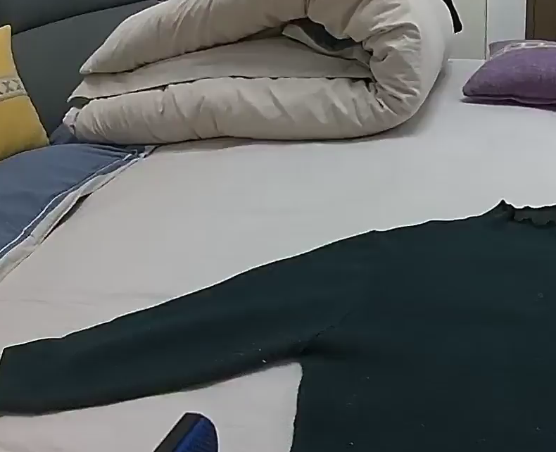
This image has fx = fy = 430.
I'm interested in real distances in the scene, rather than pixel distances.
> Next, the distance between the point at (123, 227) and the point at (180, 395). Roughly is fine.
38 centimetres.
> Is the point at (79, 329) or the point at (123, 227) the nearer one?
The point at (79, 329).
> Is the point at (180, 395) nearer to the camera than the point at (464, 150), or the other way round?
The point at (180, 395).
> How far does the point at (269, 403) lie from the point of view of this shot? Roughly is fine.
31 centimetres.
